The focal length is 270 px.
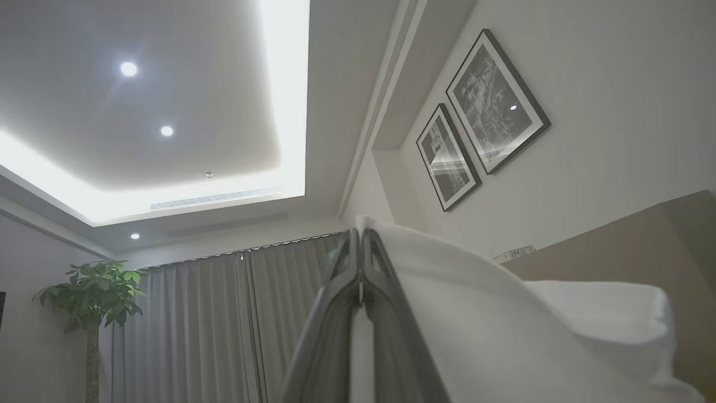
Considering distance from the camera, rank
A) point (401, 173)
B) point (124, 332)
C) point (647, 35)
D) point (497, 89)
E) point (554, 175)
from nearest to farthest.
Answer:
1. point (647, 35)
2. point (554, 175)
3. point (497, 89)
4. point (401, 173)
5. point (124, 332)

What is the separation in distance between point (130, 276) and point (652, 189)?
393.4 cm

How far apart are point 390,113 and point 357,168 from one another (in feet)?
2.924

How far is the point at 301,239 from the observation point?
3.990m

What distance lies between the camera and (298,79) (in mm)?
1950

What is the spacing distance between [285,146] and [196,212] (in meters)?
1.451

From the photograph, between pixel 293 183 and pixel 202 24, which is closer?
pixel 202 24

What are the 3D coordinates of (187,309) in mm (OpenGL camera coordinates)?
(-2121, -1199, -3346)

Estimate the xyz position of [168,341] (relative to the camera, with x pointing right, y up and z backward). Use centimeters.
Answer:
(-225.3, -152.6, -316.8)

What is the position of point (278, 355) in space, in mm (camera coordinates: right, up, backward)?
(-981, -1756, -3343)

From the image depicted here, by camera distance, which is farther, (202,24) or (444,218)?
(444,218)

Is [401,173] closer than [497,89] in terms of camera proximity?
No

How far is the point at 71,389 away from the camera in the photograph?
7.433ft

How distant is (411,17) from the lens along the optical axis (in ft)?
5.041

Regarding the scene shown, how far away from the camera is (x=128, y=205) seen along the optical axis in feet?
9.260

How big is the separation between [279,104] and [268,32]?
57.1 centimetres

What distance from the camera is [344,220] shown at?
12.999 feet

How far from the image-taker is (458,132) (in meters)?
1.681

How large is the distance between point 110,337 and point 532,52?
15.230ft

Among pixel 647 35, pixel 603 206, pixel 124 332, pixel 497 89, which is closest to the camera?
pixel 647 35

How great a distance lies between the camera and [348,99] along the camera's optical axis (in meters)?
2.170

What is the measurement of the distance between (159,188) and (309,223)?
1.923 m

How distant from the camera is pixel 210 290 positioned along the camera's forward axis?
348.7 centimetres
